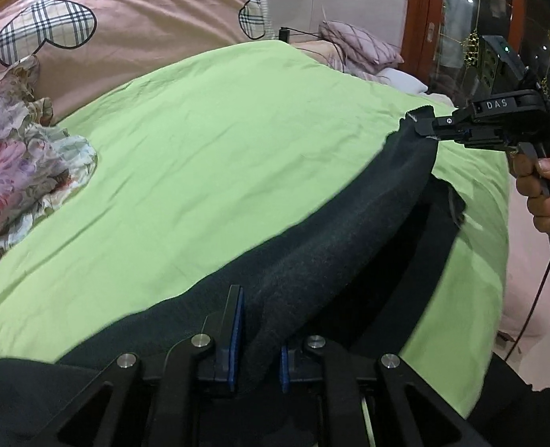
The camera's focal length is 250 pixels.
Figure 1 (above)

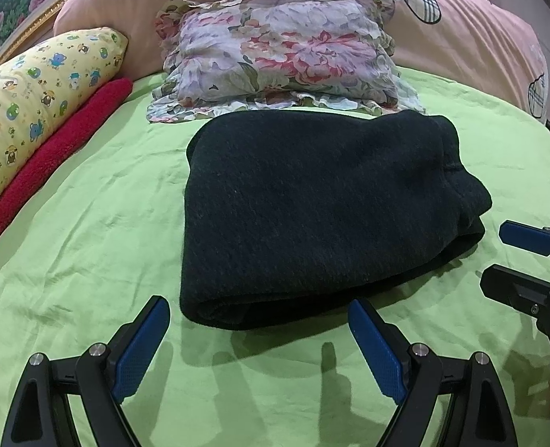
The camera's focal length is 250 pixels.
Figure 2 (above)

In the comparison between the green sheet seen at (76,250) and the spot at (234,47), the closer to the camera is the green sheet seen at (76,250).
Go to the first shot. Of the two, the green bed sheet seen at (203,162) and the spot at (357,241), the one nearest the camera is the spot at (357,241).
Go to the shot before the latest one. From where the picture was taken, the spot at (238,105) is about 38.7 cm away.
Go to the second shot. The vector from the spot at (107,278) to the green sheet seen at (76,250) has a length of 5.8 cm.
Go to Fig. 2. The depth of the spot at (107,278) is 15.8 cm.
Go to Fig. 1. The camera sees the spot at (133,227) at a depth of 25.2 cm.
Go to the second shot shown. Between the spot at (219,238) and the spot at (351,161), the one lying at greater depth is the spot at (351,161).
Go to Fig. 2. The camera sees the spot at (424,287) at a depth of 15.9 cm.
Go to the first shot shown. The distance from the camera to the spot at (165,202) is 27.0 cm.
